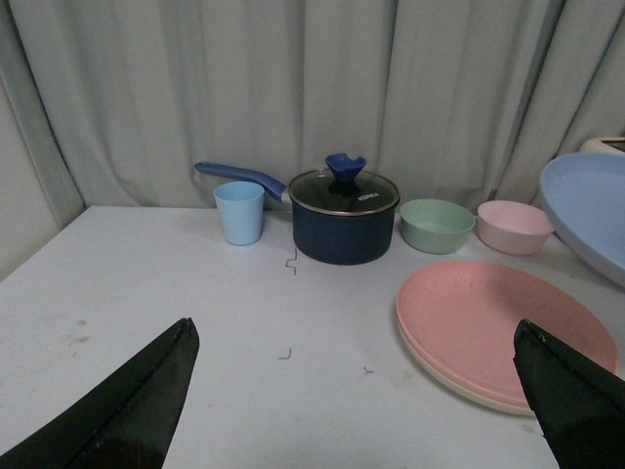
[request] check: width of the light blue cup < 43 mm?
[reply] no
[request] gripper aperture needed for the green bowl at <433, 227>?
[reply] For the green bowl at <433, 227>, the width is 115 mm.
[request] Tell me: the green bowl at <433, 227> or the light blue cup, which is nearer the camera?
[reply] Of the light blue cup and the green bowl at <433, 227>, the one nearer the lens is the light blue cup.
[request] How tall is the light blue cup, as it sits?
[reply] The light blue cup stands 82 mm high.
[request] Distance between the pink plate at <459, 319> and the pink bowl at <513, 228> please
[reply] The segment joining the pink plate at <459, 319> and the pink bowl at <513, 228> has a length of 296 mm.
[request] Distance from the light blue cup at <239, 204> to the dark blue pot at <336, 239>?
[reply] The estimated distance from the light blue cup at <239, 204> to the dark blue pot at <336, 239> is 152 mm.
